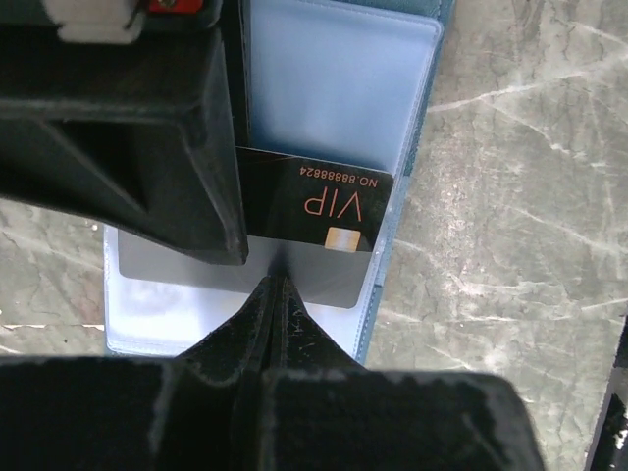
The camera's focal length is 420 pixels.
the card holder at pixel column 335, row 88 compared to the spot at column 143, row 172, nearer - the spot at column 143, row 172
Euclidean the spot at column 608, row 216–the dark card at pixel column 315, row 201 - 10.7 centimeters
the spot at column 17, row 130 range from camera - 8.0 centimeters
depth reading for the dark card at pixel column 315, row 201 - 13.8 centimeters
distance camera to the spot at column 540, row 141 - 14.6 centimeters
depth at the spot at column 243, row 18 - 10.7 centimeters
camera-to-spot at column 285, row 393 distance - 3.2 centimeters
camera-to-spot at column 599, row 244 distance - 15.9 centimeters
